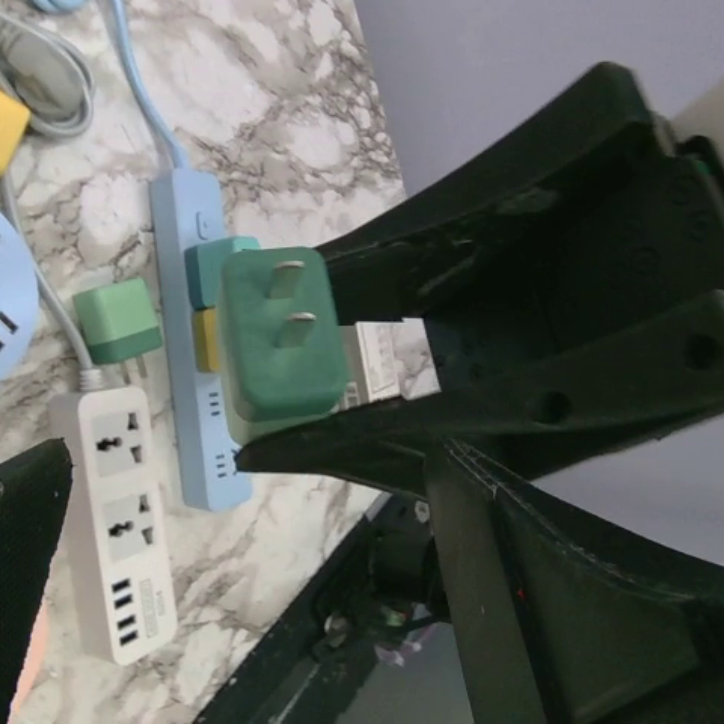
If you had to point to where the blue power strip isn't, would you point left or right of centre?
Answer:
Right
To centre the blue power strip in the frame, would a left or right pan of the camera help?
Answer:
Left
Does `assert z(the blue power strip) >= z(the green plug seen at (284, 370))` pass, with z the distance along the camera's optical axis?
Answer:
Yes
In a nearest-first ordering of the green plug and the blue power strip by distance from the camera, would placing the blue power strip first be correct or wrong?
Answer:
Wrong
